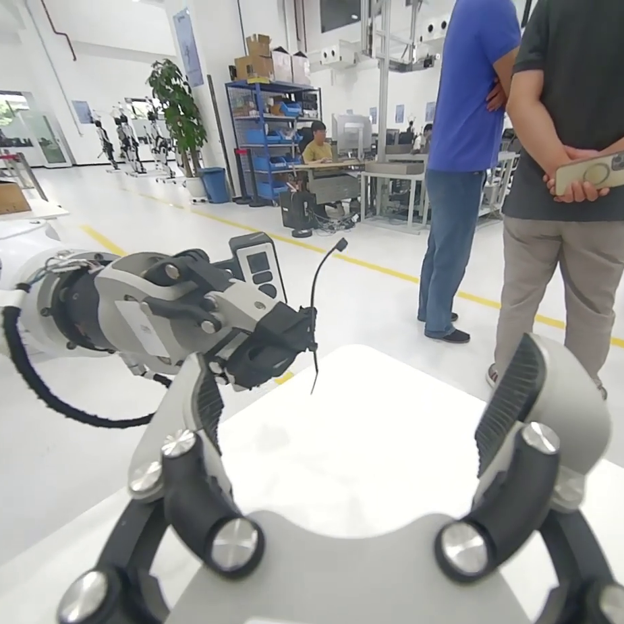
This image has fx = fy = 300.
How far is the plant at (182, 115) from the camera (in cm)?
444.9
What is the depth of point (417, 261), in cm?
296.5
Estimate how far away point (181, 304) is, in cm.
15.7
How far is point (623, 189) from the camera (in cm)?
84.7
